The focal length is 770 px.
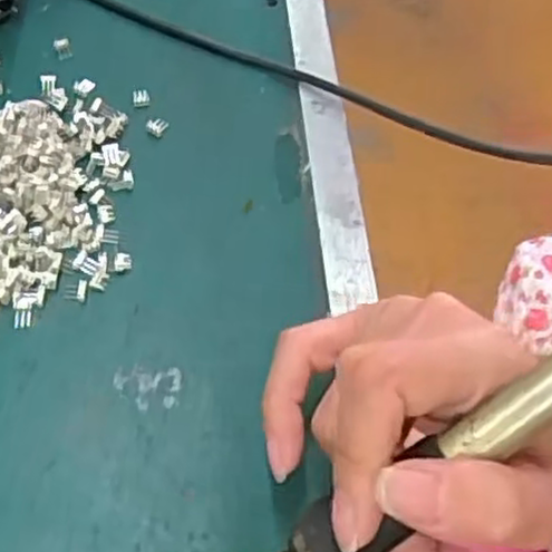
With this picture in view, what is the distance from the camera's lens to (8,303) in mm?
315

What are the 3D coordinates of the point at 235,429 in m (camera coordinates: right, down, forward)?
(-0.017, 0.055, 0.305)

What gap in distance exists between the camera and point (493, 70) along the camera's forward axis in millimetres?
1572

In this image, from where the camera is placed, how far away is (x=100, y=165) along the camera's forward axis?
1.141 feet

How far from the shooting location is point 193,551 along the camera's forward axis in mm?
286

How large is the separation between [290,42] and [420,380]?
0.226m

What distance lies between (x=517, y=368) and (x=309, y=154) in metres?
0.161

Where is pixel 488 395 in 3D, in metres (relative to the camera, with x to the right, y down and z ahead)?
(0.056, 0.030, 0.236)

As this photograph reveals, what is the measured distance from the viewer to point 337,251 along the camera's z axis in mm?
341

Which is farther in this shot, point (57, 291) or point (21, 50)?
point (21, 50)

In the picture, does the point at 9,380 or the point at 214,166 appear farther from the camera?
the point at 214,166

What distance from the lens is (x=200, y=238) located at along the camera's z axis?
34.1cm

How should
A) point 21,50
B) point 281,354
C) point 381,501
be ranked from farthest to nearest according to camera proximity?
1. point 21,50
2. point 281,354
3. point 381,501

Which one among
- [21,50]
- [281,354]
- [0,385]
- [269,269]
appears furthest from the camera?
[21,50]

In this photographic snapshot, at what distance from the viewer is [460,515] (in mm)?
221

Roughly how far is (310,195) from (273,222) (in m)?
0.022

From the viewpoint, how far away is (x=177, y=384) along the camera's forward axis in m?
0.311

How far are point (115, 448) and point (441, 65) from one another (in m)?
1.394

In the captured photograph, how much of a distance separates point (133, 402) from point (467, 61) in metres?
1.409

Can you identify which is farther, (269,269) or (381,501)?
(269,269)

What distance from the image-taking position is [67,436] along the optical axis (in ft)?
0.977

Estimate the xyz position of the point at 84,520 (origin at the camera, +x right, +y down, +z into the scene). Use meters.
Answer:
(-0.069, 0.085, 0.286)

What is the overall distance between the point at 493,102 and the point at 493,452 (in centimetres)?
147.5
